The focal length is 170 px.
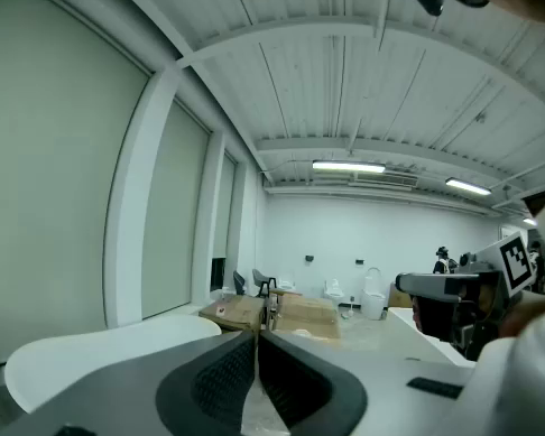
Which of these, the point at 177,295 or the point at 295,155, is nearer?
the point at 177,295

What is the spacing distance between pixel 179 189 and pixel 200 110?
3.173 ft

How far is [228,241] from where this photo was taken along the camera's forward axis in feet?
8.817

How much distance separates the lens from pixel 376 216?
3.734 meters

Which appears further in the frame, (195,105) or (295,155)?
(295,155)

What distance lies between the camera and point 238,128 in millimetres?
2247

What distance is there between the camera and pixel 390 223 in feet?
11.910

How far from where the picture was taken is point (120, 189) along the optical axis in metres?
0.888

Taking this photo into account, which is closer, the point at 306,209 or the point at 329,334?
the point at 329,334

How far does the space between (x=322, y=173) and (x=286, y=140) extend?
1.363 m

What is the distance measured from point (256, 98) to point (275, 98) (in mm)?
232

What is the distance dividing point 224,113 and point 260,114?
489mm

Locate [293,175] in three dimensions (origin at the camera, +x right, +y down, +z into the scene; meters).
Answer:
(0.502, -1.029, 4.110)

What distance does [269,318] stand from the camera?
1.918m

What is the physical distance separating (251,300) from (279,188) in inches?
106.52

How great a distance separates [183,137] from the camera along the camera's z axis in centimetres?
165.0

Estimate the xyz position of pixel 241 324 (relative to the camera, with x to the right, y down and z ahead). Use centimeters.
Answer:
(-23.7, 85.6, 117.7)

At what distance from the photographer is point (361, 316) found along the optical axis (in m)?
2.831

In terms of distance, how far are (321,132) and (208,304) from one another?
2.906 metres

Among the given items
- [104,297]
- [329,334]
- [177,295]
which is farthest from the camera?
[177,295]

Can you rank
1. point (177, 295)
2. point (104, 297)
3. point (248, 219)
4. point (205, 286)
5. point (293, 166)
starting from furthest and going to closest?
point (293, 166), point (248, 219), point (205, 286), point (177, 295), point (104, 297)

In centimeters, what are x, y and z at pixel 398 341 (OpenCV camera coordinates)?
(139.5, 123.3, 130.8)

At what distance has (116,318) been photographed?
0.720 metres
